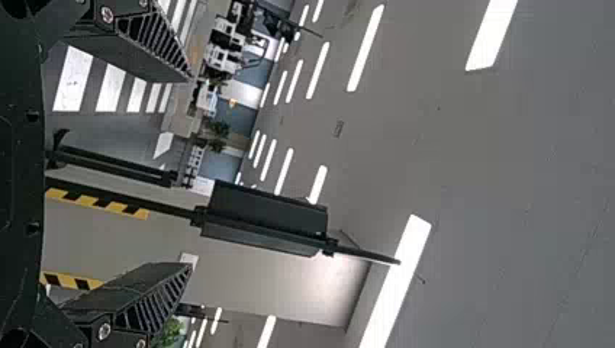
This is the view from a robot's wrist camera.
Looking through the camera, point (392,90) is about 3.27 m away.
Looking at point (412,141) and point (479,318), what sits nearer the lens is point (479,318).
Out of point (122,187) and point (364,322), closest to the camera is point (122,187).
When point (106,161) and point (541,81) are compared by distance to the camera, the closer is point (541,81).
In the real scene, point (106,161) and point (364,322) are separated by 2.41 m, point to point.
